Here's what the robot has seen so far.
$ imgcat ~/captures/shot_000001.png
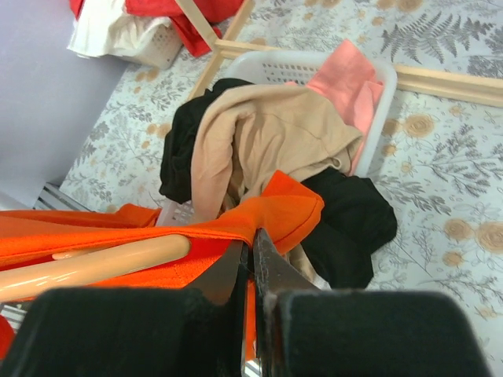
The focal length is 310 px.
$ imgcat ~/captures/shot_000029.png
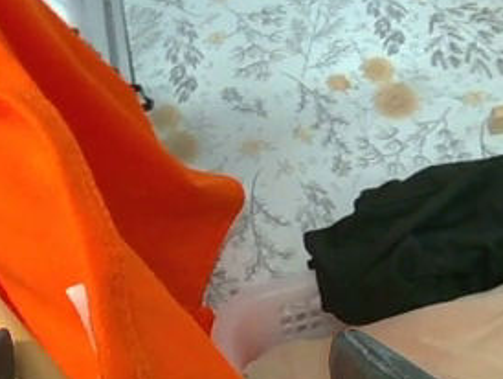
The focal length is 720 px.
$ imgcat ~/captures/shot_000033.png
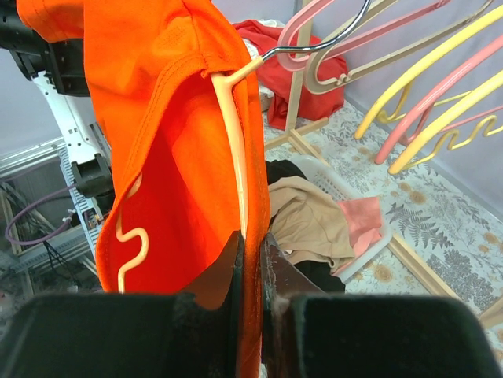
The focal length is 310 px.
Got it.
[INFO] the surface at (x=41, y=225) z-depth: 103.0cm
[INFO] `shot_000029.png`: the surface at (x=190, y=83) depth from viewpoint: 70.3cm
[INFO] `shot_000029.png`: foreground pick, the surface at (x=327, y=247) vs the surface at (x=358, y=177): the surface at (x=327, y=247)
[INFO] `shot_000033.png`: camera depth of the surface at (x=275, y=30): 86.6cm
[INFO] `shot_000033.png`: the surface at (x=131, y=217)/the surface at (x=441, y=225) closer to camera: the surface at (x=131, y=217)
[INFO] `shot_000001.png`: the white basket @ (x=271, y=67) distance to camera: 49.4cm
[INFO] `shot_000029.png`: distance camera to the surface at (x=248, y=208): 62.4cm
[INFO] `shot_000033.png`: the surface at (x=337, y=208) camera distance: 58.8cm
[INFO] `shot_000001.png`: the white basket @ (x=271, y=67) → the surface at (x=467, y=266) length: 39.6cm
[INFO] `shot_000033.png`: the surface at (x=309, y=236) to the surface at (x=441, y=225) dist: 37.7cm
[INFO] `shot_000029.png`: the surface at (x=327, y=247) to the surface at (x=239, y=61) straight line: 29.3cm
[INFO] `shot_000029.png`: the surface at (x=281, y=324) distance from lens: 47.2cm
